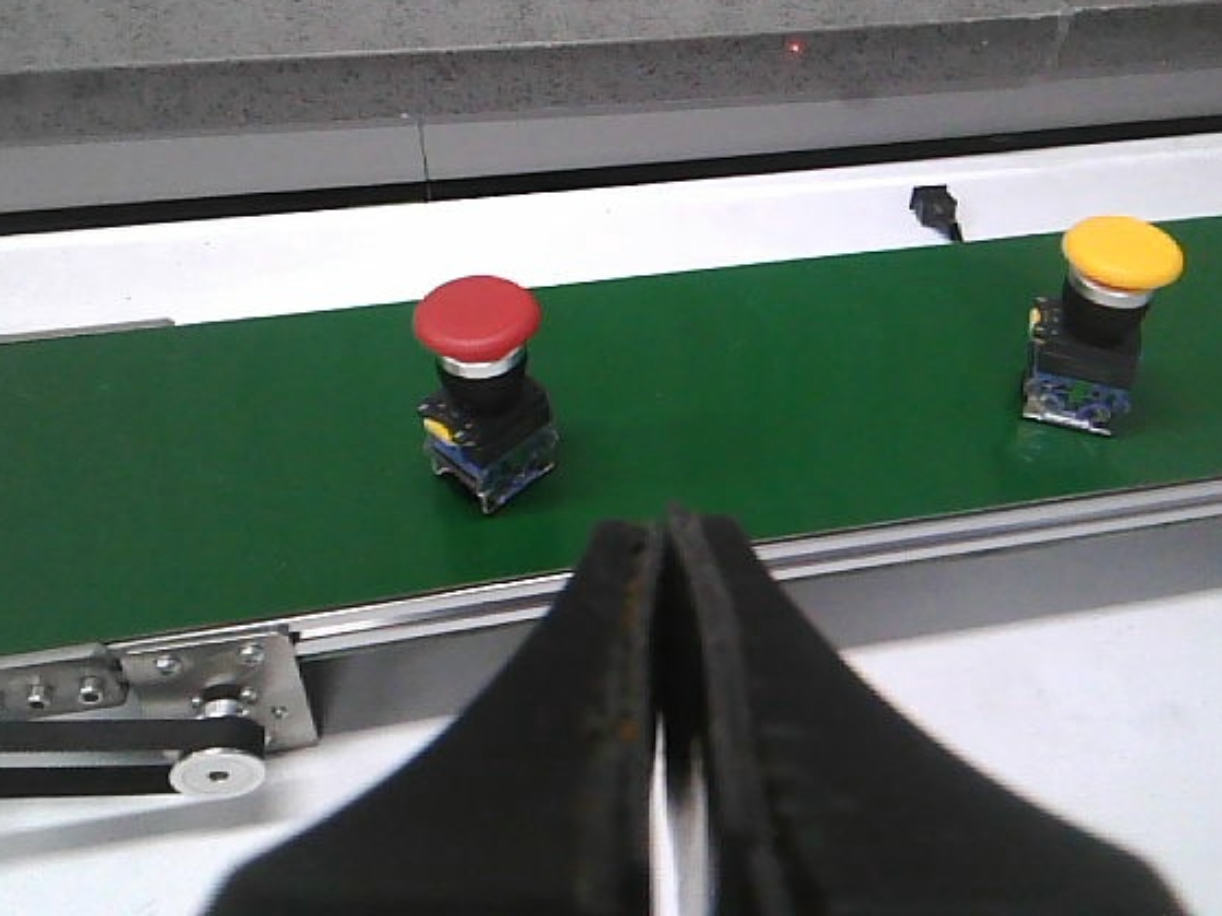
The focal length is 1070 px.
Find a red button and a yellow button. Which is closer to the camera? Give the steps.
Red button: at (477, 315), depth ≈ 33.1 cm
Yellow button: at (1115, 250), depth ≈ 37.3 cm
Depths: 33.1 < 37.3
Answer: red button
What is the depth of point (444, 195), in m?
0.63
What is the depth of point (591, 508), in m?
0.37
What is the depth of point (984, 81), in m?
0.64
